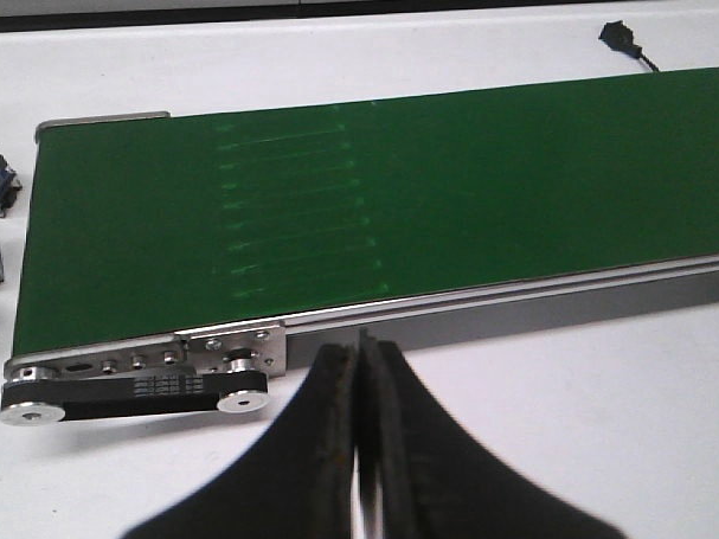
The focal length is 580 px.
Input: Can you tell how far point (521,449) is from the camera? Report lengths in metres. Leave out the unit.
Output: 0.343
Input: How far into the scene is the belt pulley bracket at (140,382), counting from the camera? Report lengths in metres. Leave out the unit.
Output: 0.285
Input: For this image, is the camera closer to the green conveyor belt at (366,215) or not, when compared with point (329,527)?
Output: no
Input: If you measured straight from the belt pulley bracket at (140,382) to the green conveyor belt at (366,215) with a ruler, what would you get? Report lengths in metres. Leave out the unit.
Output: 0.149
Input: what is distance between point (58,218) and point (521,449)
Report lengths in metres. Leave out the unit.
Output: 0.291
